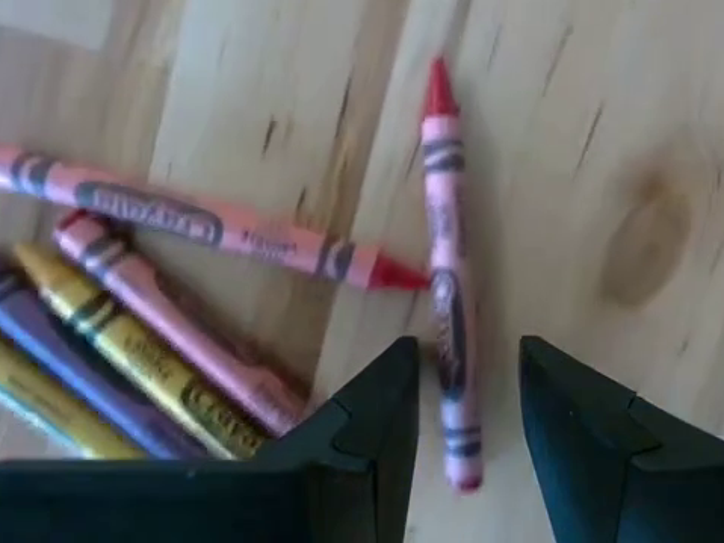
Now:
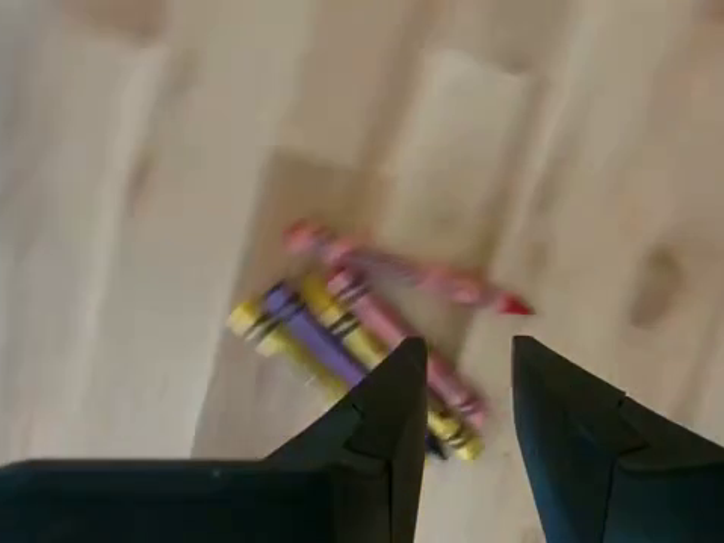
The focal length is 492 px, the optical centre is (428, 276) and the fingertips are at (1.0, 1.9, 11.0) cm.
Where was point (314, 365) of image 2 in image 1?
[46, 388]
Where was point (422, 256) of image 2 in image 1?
[230, 196]
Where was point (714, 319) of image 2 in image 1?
out of view
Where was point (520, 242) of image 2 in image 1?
[400, 167]
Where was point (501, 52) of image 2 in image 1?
out of view
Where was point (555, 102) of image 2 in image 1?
out of view
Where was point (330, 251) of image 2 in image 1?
[50, 188]
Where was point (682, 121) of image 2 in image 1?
out of view
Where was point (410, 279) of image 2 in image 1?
[208, 233]
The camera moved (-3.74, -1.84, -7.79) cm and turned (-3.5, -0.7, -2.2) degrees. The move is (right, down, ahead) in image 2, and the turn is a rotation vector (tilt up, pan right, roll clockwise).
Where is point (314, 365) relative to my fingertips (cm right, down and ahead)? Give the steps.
In image 1: (46, 388)
Lens distortion: small
With the camera's turn undone = (46, 388) rotated by (3.5, 0.7, 2.2) degrees = (56, 342)
Disparity in x = 56 - 314 = -258 px
Pixels from centre = 56 - 428 = -372 px
Depth = (focal length · move right - pixels from centre · move ahead) / disparity = (492 · (-3.74) - (-372) · (-7.79)) / (-258) = (-1840.08 - 2897.88) / (-258) = -4737.96 / (-258) = 18.4 cm
Right of the camera = (x - centre x) · depth / focal length = (314 - 428) · 18.4 / 492 = -4.3 cm
Down from the camera = (y - centre y) · depth / focal length = (365 - 276) · 18.4 / 492 = 3.3 cm
Offset = (right, down, depth) - fingertips = (-4.3, 3.3, 18.4) - (1.0, 1.9, 11.0) = (-5.3, 1.4, 7.4) cm
Between the fingers? no
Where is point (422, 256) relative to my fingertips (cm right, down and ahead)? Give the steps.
In image 1: (230, 196)
Lens distortion: small
With the camera's turn undone = (230, 196) rotated by (3.5, 0.7, 2.2) degrees = (238, 158)
Disparity in x = 238 - 422 = -184 px
Pixels from centre = 238 - 428 = -190 px
Depth = (focal length · move right - pixels from centre · move ahead) / disparity = (492 · (-3.74) - (-190) · (-7.79)) / (-184) = (-1840.08 - 1480.1) / (-184) = -3320.18 / (-184) = 18.0 cm
Right of the camera = (x - centre x) · depth / focal length = (422 - 428) · 18.0 / 492 = -0.2 cm
Down from the camera = (y - centre y) · depth / focal length = (256 - 276) · 18.0 / 492 = -0.7 cm
Offset = (right, down, depth) - fingertips = (-0.2, -0.7, 18.0) - (1.0, 1.9, 11.0) = (-1.2, -2.6, 7.0) cm
Between the fingers? no
